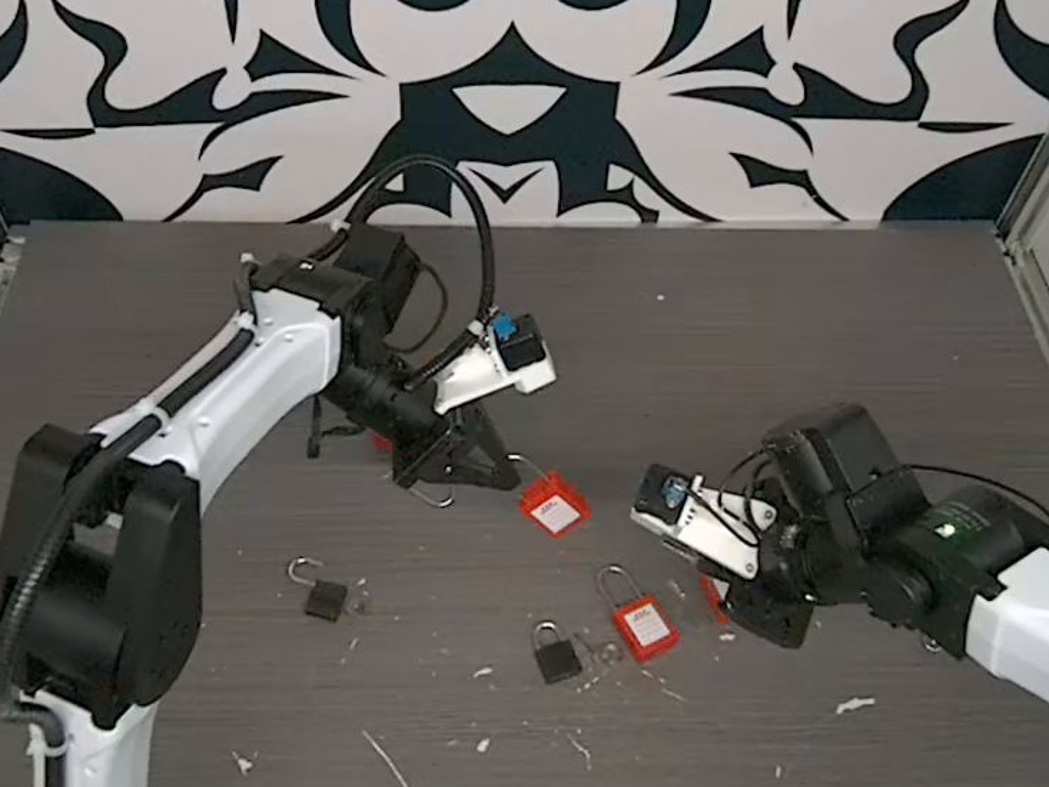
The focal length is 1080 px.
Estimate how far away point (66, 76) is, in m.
1.133
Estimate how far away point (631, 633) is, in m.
0.917
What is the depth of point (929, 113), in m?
1.178
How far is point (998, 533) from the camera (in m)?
0.576
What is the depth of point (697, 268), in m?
1.273
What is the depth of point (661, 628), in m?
0.917
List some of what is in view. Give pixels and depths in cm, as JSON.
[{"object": "red padlock", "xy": [644, 628], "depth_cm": 91.7}]
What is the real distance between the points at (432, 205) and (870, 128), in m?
0.499
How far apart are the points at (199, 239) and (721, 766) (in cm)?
79.3
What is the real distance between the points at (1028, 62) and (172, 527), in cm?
102.0
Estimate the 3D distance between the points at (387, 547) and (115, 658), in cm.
47.0
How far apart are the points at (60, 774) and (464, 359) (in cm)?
37.5
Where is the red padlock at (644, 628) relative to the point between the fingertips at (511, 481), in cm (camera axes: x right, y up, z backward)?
11.5, -13.2, -5.4
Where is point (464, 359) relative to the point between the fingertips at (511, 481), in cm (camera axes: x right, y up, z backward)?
-3.8, 9.8, 7.0
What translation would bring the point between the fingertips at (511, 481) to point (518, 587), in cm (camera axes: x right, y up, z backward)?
1.1, -10.7, -9.9
